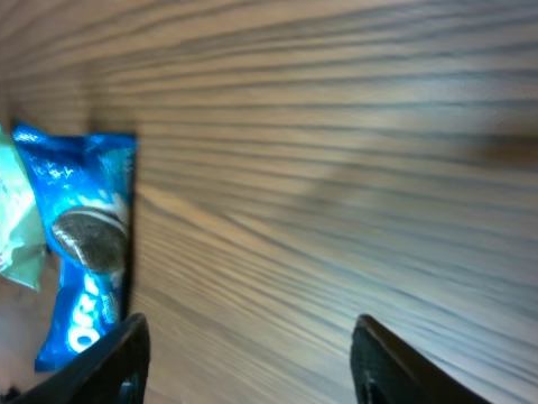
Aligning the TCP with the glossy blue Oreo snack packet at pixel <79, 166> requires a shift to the left.
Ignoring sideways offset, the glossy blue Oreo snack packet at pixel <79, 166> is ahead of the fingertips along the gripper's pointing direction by 11.4 centimetres.
